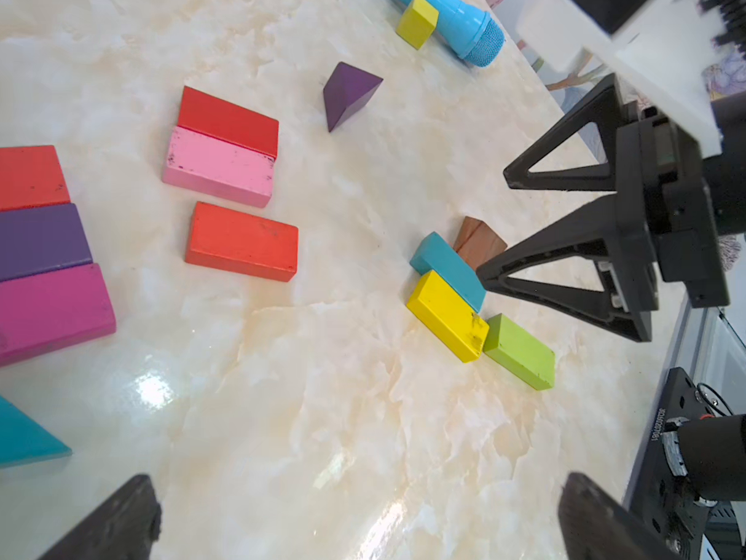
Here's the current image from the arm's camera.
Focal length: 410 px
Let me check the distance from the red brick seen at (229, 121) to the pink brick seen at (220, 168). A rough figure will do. 34 millimeters.
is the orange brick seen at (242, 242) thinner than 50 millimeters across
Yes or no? Yes.
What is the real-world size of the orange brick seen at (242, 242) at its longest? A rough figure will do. 59 millimeters.
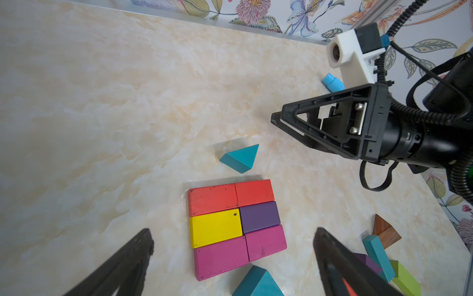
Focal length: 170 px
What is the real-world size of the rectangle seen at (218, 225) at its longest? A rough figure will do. 61 millimeters.
